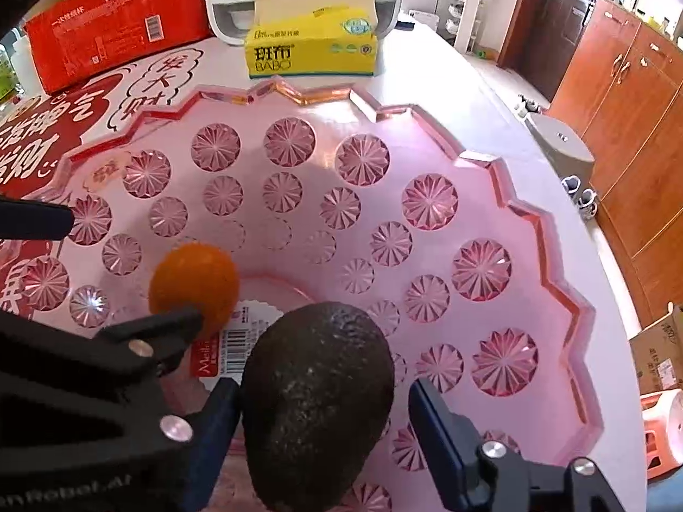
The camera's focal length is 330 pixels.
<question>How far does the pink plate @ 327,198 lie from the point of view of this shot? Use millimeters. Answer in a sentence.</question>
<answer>The camera sees the pink plate @ 327,198 at a depth of 176 mm.</answer>
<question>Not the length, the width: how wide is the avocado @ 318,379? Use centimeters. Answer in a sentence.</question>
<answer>The true width of the avocado @ 318,379 is 5.1 cm.</answer>
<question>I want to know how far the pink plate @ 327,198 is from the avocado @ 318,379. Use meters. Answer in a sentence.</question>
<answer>Going straight from the pink plate @ 327,198 to the avocado @ 318,379 covers 0.111 m.</answer>
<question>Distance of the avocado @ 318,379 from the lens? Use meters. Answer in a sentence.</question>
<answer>From the lens, the avocado @ 318,379 is about 0.098 m away.</answer>
